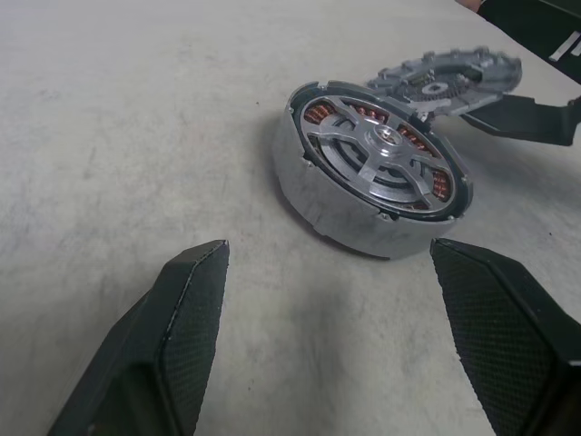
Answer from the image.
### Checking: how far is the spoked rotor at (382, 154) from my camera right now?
Estimated at 15.6 cm.

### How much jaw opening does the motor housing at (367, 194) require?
8.6 cm or so.

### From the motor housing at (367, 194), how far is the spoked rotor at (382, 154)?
~3.1 cm

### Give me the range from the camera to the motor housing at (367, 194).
Roughly 13.4 cm from the viewpoint.

